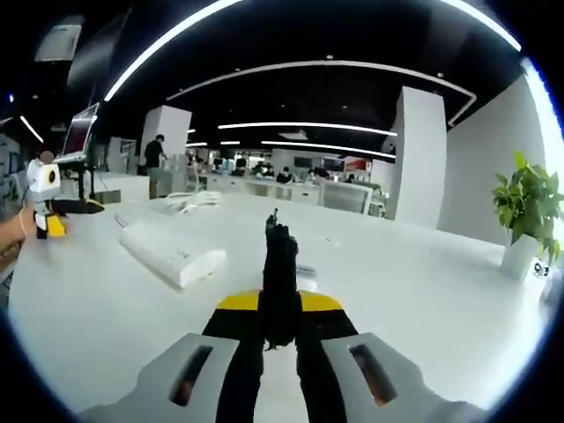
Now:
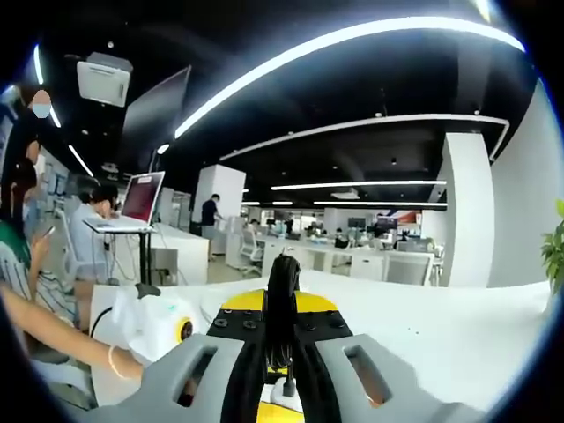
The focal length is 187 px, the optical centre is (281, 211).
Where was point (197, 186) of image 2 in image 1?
[143, 130]
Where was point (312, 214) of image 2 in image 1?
[260, 155]
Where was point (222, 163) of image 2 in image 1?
[168, 103]
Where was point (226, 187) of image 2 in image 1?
[171, 127]
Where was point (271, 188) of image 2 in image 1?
[218, 126]
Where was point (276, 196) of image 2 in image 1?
[223, 136]
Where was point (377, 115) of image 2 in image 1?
[329, 57]
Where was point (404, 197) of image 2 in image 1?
[354, 144]
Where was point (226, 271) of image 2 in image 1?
hidden
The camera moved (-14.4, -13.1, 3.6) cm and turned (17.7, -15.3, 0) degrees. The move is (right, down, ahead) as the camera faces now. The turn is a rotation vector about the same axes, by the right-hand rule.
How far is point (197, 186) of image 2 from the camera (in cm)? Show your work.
Same point in image 1: (143, 130)
Lens distortion: too large to triangulate
Estimated depth ≈ 478.4 cm
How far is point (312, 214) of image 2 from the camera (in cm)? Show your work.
Same point in image 1: (260, 155)
Lens distortion: small
With the camera's turn undone = (260, 155) rotated by (-17.7, 15.3, 0) degrees = (310, 215)
Shift in x = 310 - 312 = -2 px, too small to triangulate
Estimated depth ≈ 475.8 cm
